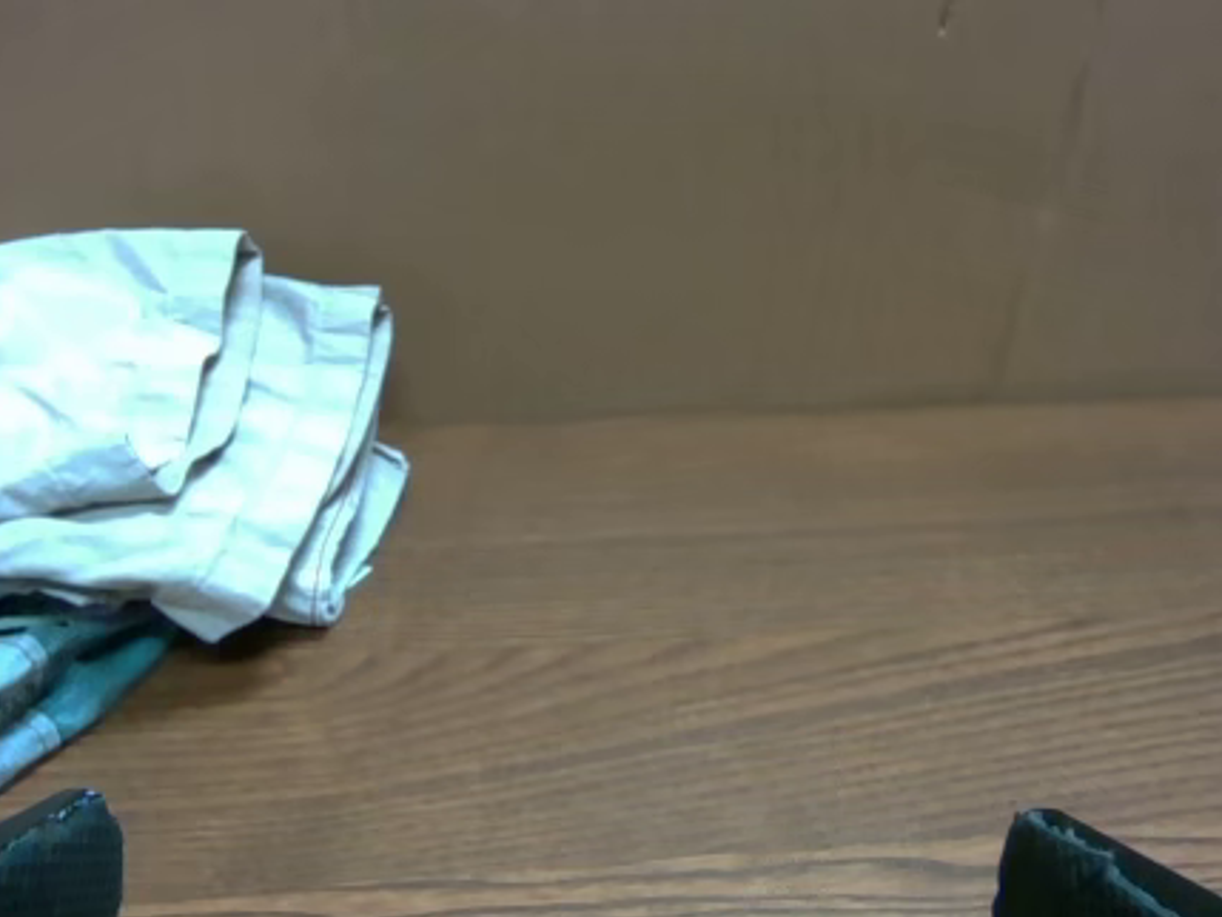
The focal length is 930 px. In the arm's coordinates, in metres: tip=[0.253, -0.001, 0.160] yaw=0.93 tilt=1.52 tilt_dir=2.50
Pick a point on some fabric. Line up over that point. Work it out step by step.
Fabric: at (101, 442)
Going straight down, the gripper lands: below the image
Offset right in the image ≈ -0.166 m
Offset up in the image ≈ 0.236 m
Image right, in the arm's axes = (cos(yaw), sin(yaw)) = (cos(0.93), sin(0.93)) = (0.598, 0.802)
Image up, in the arm's axes = (-sin(yaw), cos(yaw)) = (-0.802, 0.598)
Move = offset right · image right + offset up · image up = -0.166 · (0.598, 0.802) + 0.236 · (-0.802, 0.598) = (-0.289, 0.008) m
Target = tip + move = (0.253, -0.001) + (-0.289, 0.008) = (-0.036, 0.007) m
Length of the move = √((-0.289)² + 0.008²) = 0.289 m
Already lined up (within 0.02 m)? 0.289 ≥ 0.02, so no
